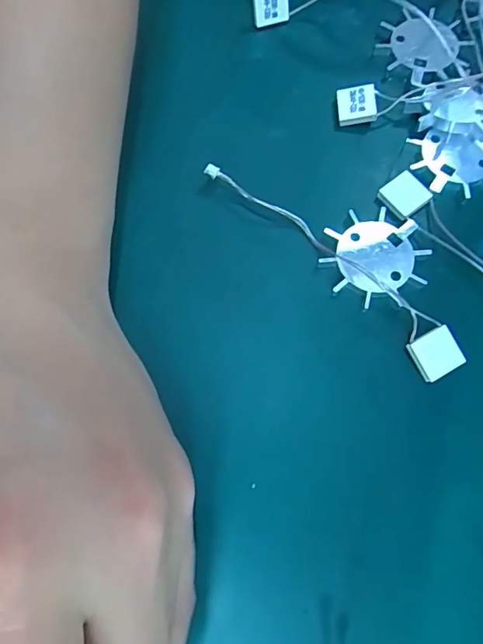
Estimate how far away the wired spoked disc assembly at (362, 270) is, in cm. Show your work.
Edges: (208, 163), (438, 380)
Real span ≈ 12.0 cm
Span in pixels = sqrt((438 - 208)^2 + (380 - 163)^2) = 316 px
Focal length ≈ 490 px
Depth = focal length * real span / span in pixels = 490 * 12.0 / 316 = 18.6 cm
